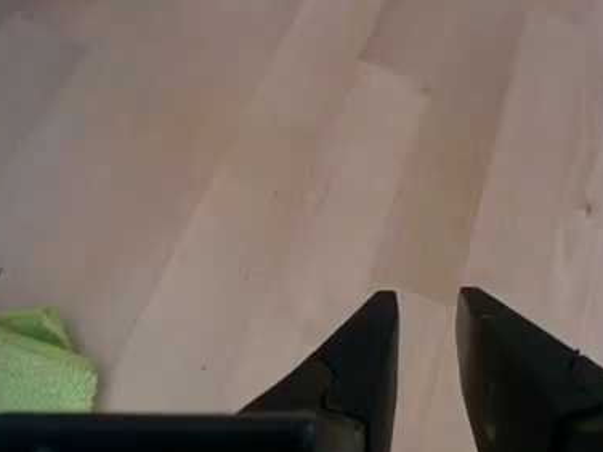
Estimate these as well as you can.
Compared with the point at [472, 361], is the point at [178, 244] closer to the camera? Yes or no?

No.

What's the camera's distance to the point at [560, 364]?

Depth: 2.6 in.

Which one's further back, the point at [472, 252] or the point at [204, 31]?

The point at [204, 31] is the farther one.

Between the point at [334, 44] and the point at [76, 282], which is nearer the lens?

The point at [76, 282] is closer to the camera.

Checking: how far is the point at [560, 364] from the point at [334, 44]?

Around 11.4 in, point to point.

